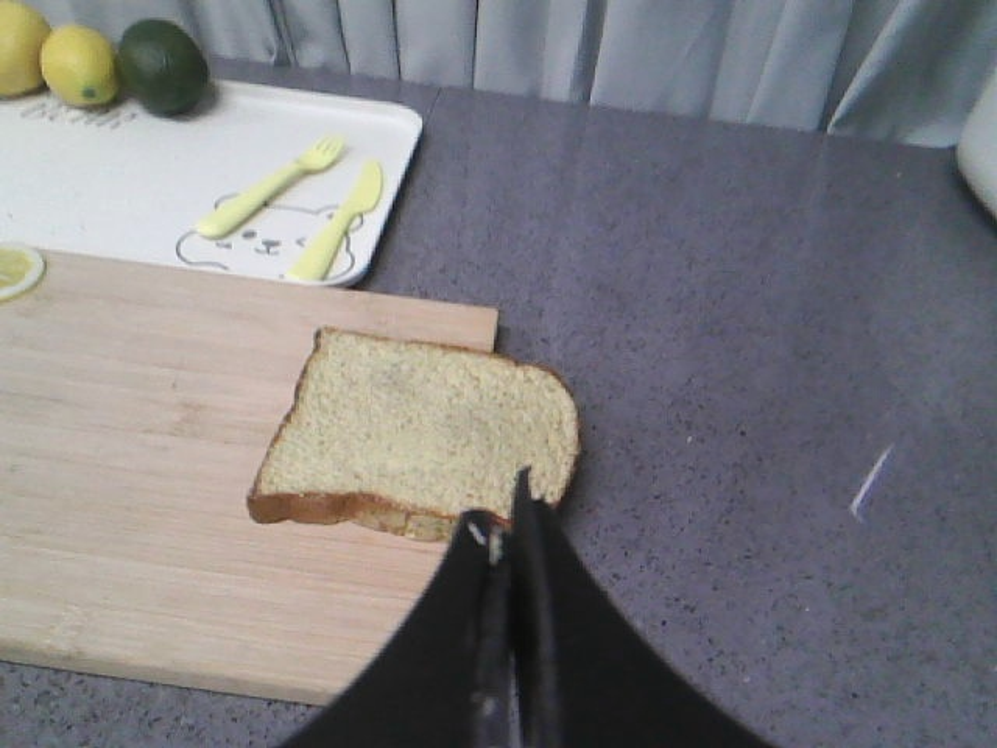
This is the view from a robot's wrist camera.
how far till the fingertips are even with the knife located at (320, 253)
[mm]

395

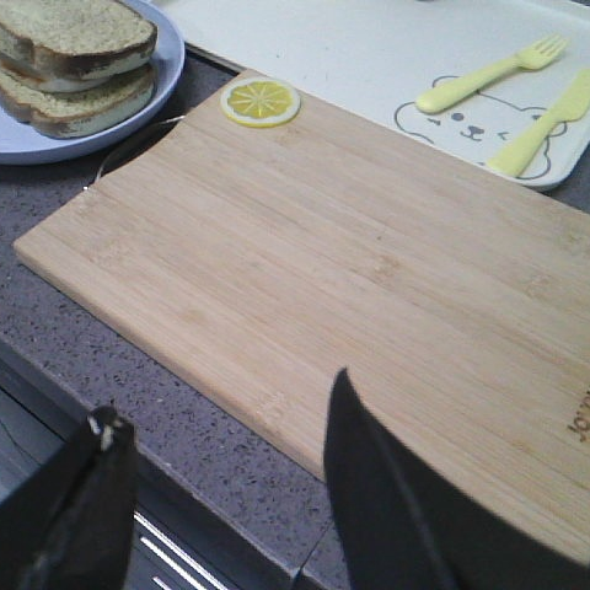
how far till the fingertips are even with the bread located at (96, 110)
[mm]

352

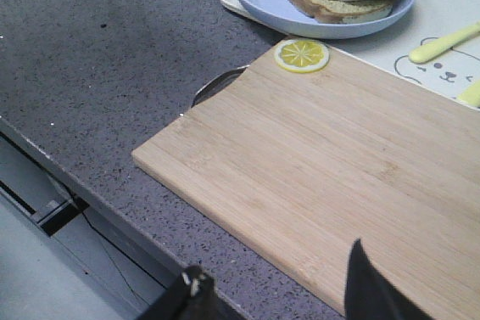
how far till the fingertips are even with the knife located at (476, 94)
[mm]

327

